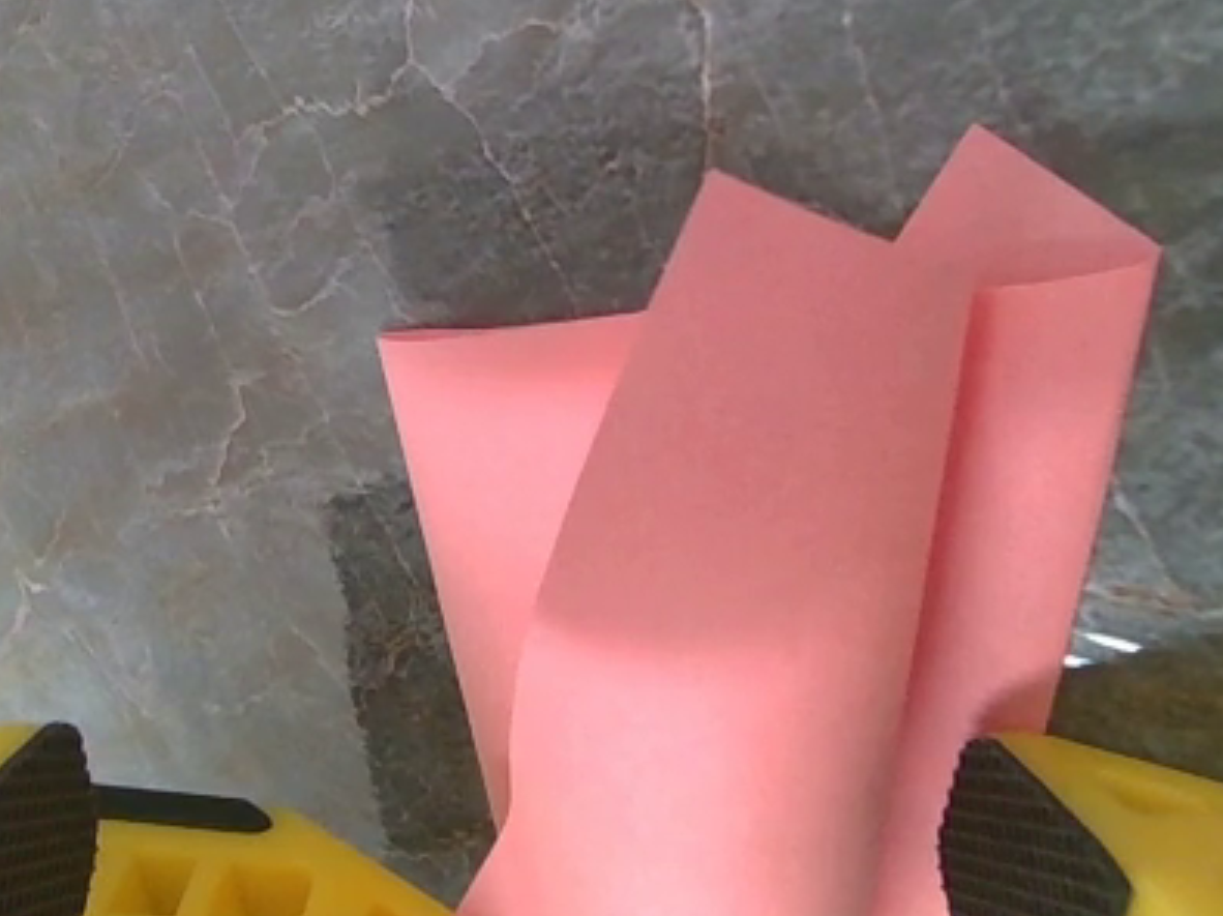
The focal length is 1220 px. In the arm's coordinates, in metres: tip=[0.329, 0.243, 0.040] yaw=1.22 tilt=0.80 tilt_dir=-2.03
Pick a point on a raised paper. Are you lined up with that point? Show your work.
Raised paper: at (817, 619)
Spot straight below the gripper: (544, 766)
Gap right in the picture ~ 0.018 m
Gap up in the picture ~ 0.018 m
Picture right, in the arm's axes = (cos(yaw), sin(yaw)) = (cos(1.22), sin(1.22)) = (0.344, 0.939)
Picture up, in the arm's axes = (-sin(yaw), cos(yaw)) = (-0.939, 0.344)
Move = gap right * picture right + gap up * picture up = 0.018 * (0.344, 0.939) + 0.018 * (-0.939, 0.344) = (-0.011, 0.023) m
Goal = tip + move = (0.329, 0.243) + (-0.011, 0.023) = (0.318, 0.266) m
Distance to move = sqrt((-0.011)**2 + 0.023**2) = 0.025 m
Lined up (within 0.02 m)? 0.025 >= 0.02, so no
